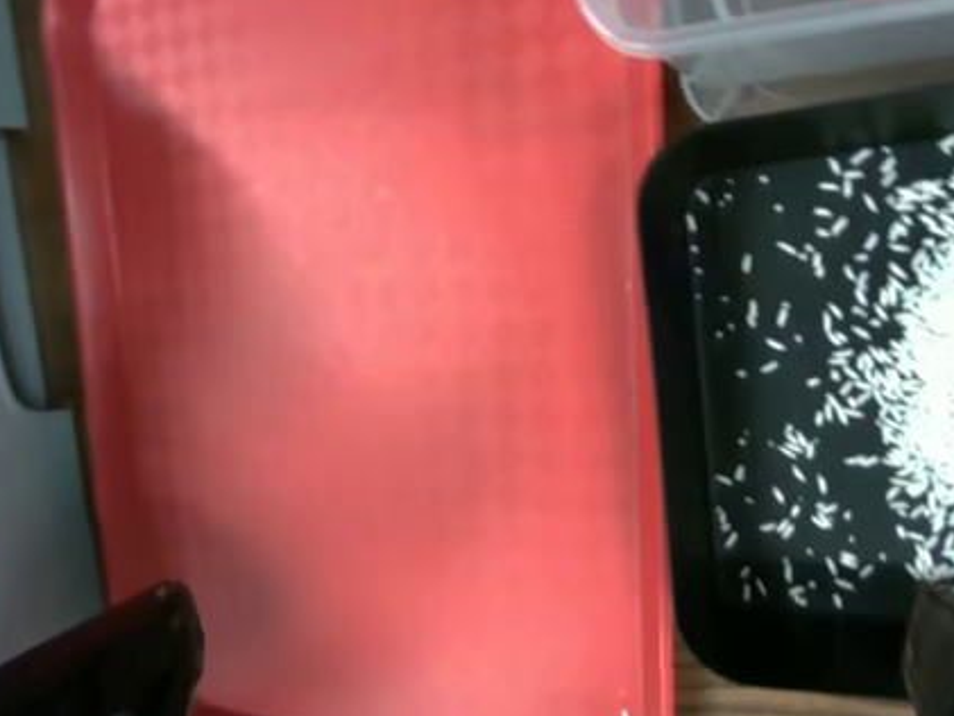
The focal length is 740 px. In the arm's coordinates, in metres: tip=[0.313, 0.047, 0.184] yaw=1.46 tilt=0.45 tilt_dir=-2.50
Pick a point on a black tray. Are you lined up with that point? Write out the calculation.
Black tray: pixel (685, 601)
Spot straight below the gripper: (716, 390)
Offset right in the image: about -0.005 m
Offset up in the image: about -0.070 m
Image right, in the arm's axes = (cos(yaw), sin(yaw)) = (cos(1.46), sin(1.46)) = (0.111, 0.994)
Image up, in the arm's axes = (-sin(yaw), cos(yaw)) = (-0.994, 0.111)
Move = offset right * image right + offset up * image up = -0.005 * (0.111, 0.994) + (-0.070) * (-0.994, 0.111) = (0.069, -0.013) m
New position = tip + move = (0.313, 0.047) + (0.069, -0.013) = (0.382, 0.034) m
Length of the move = sqrt(0.069^2 + (-0.013)^2) = 0.070 m
Lined up (within 0.02 m)? 0.070 >= 0.02, so no
